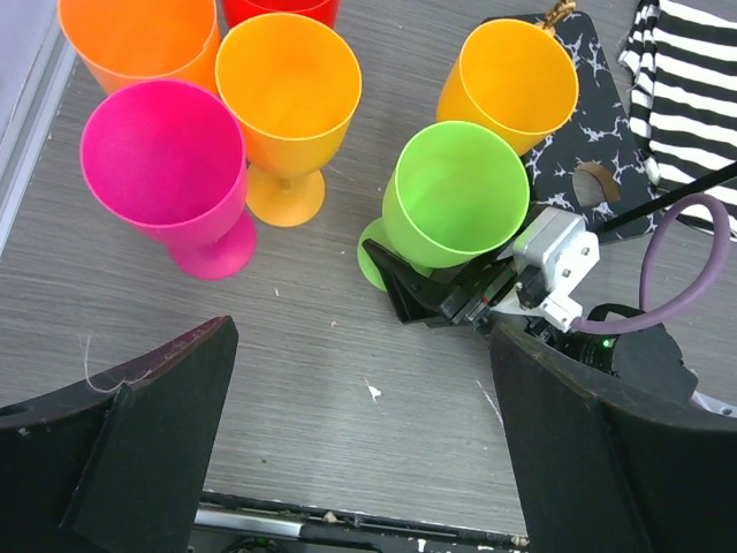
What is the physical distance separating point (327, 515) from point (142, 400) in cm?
33.2

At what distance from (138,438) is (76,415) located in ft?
0.063

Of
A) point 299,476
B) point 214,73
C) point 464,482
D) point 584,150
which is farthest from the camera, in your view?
point 584,150

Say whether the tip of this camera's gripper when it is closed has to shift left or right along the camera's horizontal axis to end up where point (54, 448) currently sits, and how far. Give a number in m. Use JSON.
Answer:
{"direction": "left", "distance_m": 0.042}

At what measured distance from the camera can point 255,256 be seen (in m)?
0.398

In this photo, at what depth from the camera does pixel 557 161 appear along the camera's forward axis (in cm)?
45.5

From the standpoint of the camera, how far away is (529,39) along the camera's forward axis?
0.311 meters

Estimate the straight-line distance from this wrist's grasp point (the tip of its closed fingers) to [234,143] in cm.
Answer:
16.7

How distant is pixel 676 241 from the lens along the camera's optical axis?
0.487 meters

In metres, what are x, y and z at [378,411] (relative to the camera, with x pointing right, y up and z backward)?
(0.008, -0.116, -0.392)

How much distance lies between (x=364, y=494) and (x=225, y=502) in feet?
0.371

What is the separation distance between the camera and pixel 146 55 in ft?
1.032

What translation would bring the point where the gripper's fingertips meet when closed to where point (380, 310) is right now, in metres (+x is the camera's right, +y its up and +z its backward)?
(0.013, -0.012, -0.260)

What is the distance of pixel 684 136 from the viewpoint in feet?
1.661

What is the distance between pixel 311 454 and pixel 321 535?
6.3 cm

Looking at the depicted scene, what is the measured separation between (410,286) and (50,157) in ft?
1.071

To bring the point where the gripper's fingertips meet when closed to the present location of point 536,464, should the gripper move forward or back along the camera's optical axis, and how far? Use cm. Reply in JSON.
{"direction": "back", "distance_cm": 4.0}

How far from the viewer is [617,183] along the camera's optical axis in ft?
1.521

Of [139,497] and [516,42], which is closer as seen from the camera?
[139,497]

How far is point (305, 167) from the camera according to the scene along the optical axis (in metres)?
0.293

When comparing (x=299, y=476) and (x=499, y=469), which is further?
(x=499, y=469)

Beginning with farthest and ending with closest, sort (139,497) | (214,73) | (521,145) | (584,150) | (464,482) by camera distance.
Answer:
(584,150) > (464,482) > (521,145) > (214,73) > (139,497)

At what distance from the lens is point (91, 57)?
0.884ft

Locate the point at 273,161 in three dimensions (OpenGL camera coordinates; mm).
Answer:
(-59, 73, -281)

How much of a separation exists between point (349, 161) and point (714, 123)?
0.436m

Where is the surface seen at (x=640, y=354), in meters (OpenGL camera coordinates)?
(0.166, -0.046, -0.273)

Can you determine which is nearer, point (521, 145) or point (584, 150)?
point (521, 145)
